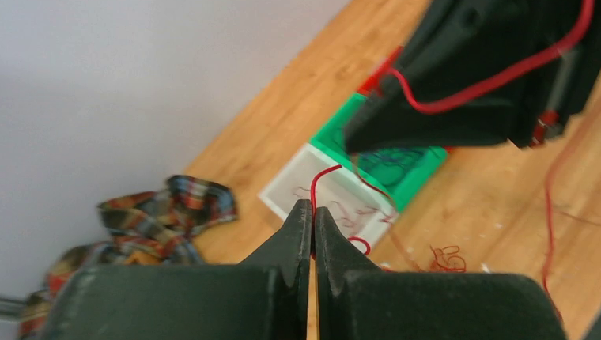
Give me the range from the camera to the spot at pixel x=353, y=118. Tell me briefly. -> Roughly 172 millimeters.
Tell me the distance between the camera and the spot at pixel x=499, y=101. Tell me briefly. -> About 150 millimeters.
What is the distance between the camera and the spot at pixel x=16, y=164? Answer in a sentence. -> I'd say 562 millimeters.
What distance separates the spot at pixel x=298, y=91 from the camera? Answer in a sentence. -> The camera is 751 millimeters from the spot at pixel x=298, y=91.
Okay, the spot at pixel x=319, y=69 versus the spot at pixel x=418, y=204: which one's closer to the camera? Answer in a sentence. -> I'd say the spot at pixel x=418, y=204.
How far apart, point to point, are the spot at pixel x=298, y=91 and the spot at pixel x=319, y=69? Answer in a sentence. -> They're about 71 millimeters apart.
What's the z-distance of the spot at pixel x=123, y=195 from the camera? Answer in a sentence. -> I'd estimate 710 millimeters.
